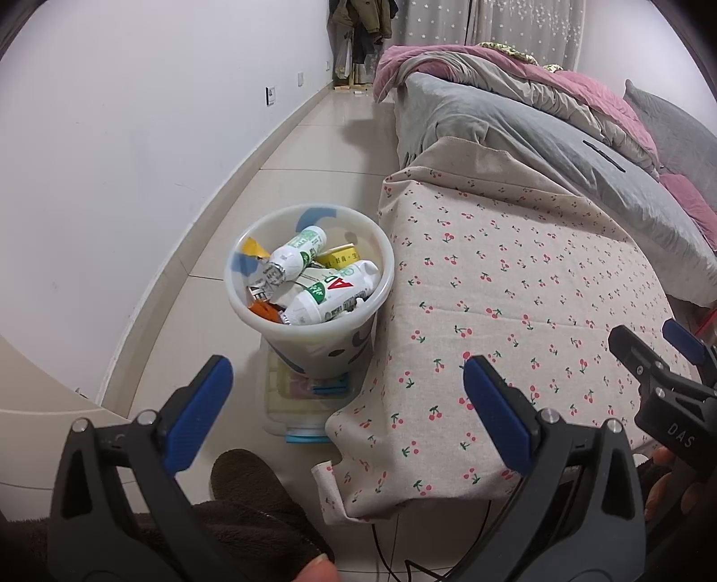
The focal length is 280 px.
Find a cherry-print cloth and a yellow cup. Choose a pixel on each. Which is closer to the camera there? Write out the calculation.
Cherry-print cloth: at (515, 290), depth: about 26.3 cm
Yellow cup: at (340, 255), depth: about 33.0 cm
Depths: 26.3 < 33.0
Closer: cherry-print cloth
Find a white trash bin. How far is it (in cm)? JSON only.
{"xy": [309, 334], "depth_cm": 23.6}
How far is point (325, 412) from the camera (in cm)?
36.0
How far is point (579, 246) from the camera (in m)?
0.323
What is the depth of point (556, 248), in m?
0.313
